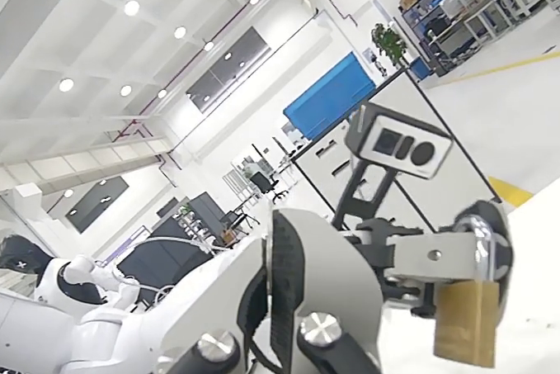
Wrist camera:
Planning a pinch grasp on the padlock: how wide is it? A rough figure will do. Say it as you would aloud.
one inch
